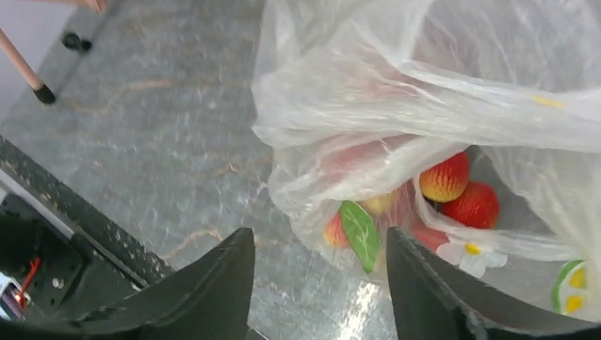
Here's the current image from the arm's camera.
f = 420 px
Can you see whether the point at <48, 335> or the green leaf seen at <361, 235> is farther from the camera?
The green leaf seen at <361, 235>
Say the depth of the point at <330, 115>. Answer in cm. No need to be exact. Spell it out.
Twenty centimetres
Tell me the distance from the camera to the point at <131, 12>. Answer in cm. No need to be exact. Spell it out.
Fifty-nine centimetres
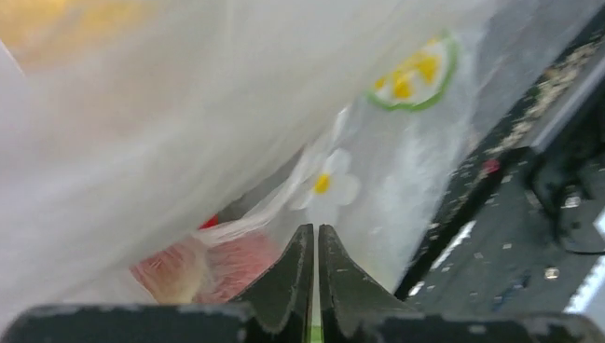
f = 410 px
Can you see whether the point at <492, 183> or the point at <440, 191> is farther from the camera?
The point at <492, 183>
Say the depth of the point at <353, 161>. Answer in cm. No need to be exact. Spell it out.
Twenty centimetres
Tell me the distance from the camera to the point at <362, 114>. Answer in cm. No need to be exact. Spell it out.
Twenty centimetres
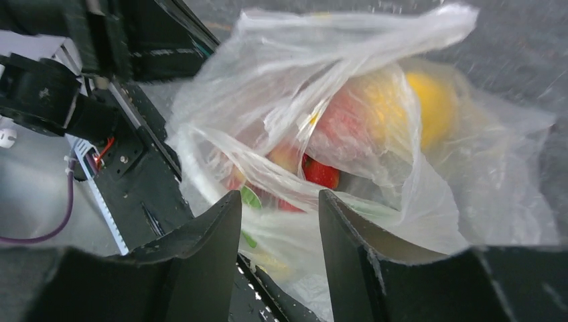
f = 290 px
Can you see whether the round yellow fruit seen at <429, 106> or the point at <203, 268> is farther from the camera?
The round yellow fruit seen at <429, 106>
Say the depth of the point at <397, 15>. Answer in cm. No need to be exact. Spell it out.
Thirty-three centimetres
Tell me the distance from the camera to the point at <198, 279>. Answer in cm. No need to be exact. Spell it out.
Eight centimetres
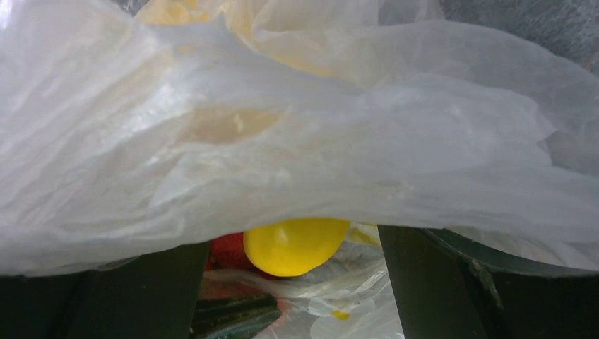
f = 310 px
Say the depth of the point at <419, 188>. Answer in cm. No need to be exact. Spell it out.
Twelve centimetres
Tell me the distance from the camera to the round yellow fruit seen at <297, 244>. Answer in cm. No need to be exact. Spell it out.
Fourteen centimetres
